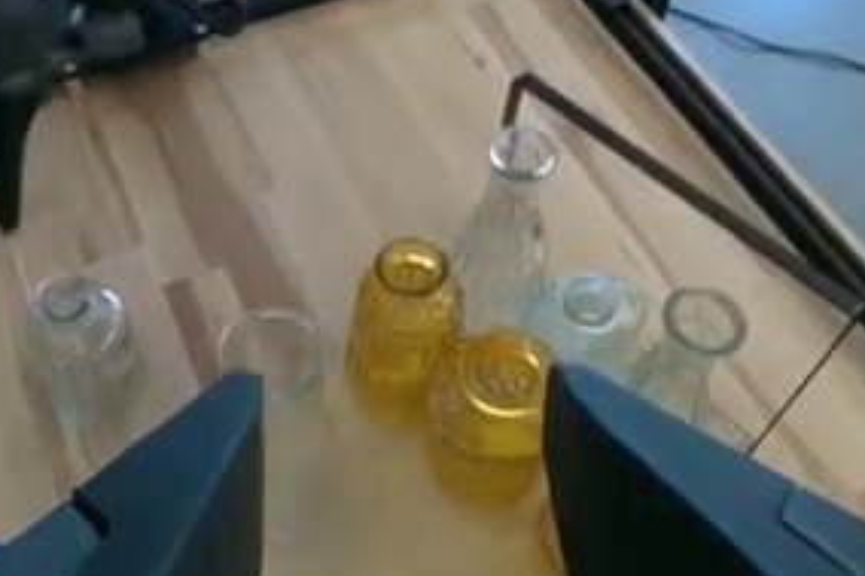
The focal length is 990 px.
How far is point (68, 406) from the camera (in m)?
0.60
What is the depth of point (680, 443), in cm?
8.4
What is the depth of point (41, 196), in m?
0.72
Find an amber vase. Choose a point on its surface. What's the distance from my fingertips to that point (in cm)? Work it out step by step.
Where the fingertips would meet: pixel (411, 409), depth ~ 10.9 cm
Amber vase: pixel (406, 297), depth ~ 48.2 cm
Forward = object depth - fingertip depth = 48.2 - 10.9 = 37.3 cm
Right of the fingertips ~ 3.4 cm
Down from the fingertips ~ 0.9 cm
Distance = sqrt(forward**2 + right**2 + down**2) = sqrt(37.3**2 + 3.4**2 + 0.9**2) = 37.5 cm
